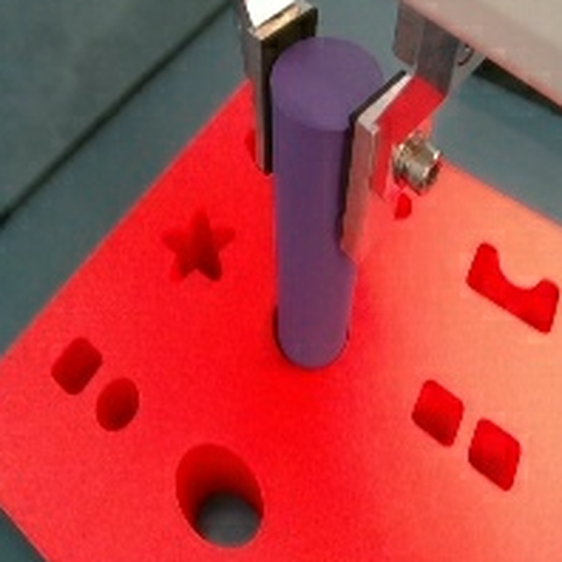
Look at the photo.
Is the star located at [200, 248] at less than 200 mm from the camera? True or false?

false

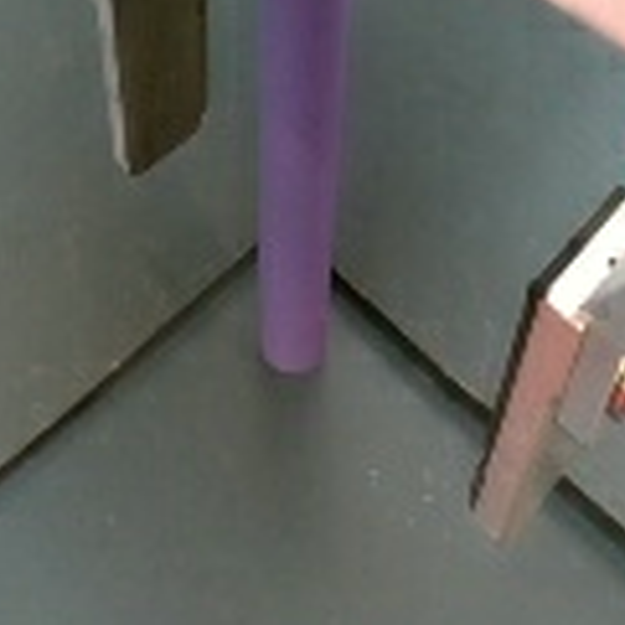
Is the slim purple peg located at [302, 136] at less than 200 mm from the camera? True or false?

false

